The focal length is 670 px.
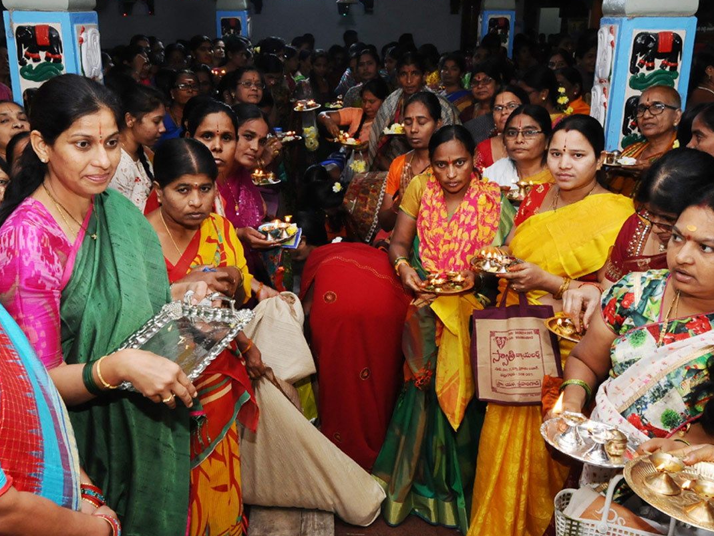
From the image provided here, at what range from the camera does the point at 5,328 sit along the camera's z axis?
1.58 metres

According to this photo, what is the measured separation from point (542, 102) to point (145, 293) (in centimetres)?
484

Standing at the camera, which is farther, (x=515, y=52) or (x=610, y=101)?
(x=515, y=52)

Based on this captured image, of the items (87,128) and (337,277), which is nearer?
(87,128)

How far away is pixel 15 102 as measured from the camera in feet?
14.0

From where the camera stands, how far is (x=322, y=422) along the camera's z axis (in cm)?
365

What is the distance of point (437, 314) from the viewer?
127 inches

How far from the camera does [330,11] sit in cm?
1796

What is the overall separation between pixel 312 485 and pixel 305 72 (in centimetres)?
891

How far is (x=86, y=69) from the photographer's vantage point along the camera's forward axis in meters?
4.77

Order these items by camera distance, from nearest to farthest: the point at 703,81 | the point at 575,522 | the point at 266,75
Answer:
the point at 575,522 → the point at 703,81 → the point at 266,75

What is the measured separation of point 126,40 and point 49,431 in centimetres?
1805

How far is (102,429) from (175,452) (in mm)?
245

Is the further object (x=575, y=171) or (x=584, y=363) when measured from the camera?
(x=575, y=171)

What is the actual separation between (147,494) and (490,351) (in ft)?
4.99

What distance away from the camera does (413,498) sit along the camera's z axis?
3.40 meters

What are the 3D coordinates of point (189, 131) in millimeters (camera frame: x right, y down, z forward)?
(-969, -786, 3890)

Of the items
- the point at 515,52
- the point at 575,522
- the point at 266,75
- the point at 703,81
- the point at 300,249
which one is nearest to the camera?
the point at 575,522

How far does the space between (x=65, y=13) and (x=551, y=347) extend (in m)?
3.86

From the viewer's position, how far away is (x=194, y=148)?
2.88 meters

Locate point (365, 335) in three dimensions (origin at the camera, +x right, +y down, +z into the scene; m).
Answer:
(0.05, 0.35, 3.49)

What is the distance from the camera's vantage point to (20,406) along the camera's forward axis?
1499 mm

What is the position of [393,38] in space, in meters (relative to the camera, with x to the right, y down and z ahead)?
(0.96, -6.12, 17.93)
